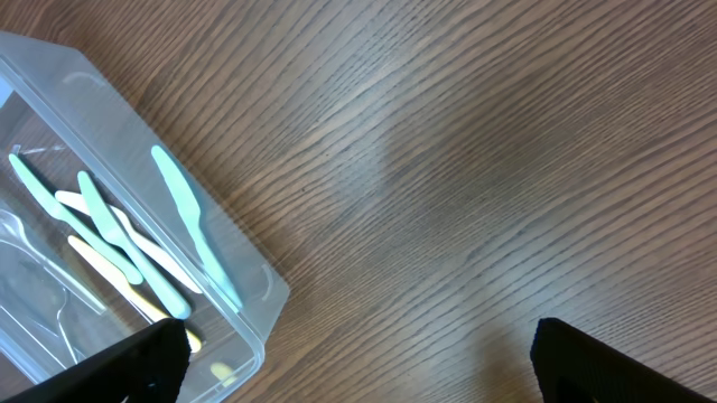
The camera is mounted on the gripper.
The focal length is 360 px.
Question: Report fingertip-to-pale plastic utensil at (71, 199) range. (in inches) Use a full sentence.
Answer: Right now, the pale plastic utensil at (71, 199) is 15.1 inches from the gripper tips.

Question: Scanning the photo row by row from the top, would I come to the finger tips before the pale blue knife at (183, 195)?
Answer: No.

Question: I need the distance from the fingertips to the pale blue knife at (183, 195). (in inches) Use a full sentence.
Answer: Measured at the fingertips, my distance to the pale blue knife at (183, 195) is 11.2 inches.

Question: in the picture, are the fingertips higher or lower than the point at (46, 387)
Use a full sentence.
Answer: The fingertips are higher in the picture.

